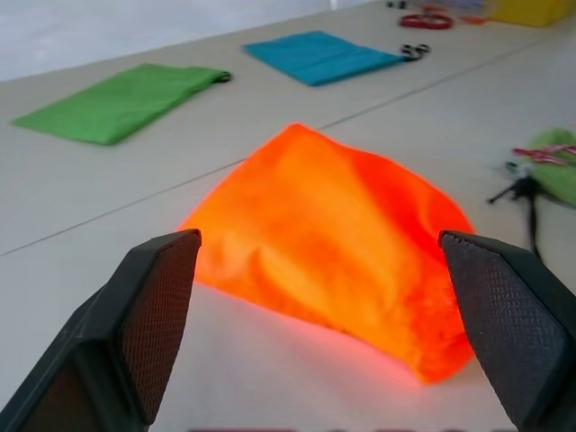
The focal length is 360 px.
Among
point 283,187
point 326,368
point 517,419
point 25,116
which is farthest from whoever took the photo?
point 25,116

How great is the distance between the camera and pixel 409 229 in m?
0.17

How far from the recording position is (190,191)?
10.53 inches

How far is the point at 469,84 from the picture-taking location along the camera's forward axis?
1.314ft

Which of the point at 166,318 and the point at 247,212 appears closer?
the point at 166,318

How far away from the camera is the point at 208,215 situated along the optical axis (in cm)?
20.1

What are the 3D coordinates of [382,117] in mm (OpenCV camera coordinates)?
(91, -98, 345)

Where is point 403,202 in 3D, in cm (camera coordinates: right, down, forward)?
(6.0, -0.8, 18.4)

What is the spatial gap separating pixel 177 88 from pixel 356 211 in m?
0.33

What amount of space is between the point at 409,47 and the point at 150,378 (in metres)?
0.56

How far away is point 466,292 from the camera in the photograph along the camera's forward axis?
0.09 metres

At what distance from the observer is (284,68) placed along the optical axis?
46.2 cm

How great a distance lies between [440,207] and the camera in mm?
185

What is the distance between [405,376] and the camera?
0.495 ft

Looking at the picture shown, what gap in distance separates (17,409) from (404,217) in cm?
16.1

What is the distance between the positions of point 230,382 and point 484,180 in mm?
220

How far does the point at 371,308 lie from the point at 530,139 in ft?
0.80

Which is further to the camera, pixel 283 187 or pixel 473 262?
pixel 283 187

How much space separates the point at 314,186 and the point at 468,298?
0.403 feet

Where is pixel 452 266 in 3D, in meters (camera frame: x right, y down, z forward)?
(0.045, 0.014, 0.097)

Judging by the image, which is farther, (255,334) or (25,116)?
(25,116)

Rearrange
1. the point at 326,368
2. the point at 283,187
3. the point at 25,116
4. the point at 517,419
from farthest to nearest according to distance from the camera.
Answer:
the point at 25,116
the point at 283,187
the point at 326,368
the point at 517,419

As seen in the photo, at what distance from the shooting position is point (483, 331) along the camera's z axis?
0.264ft
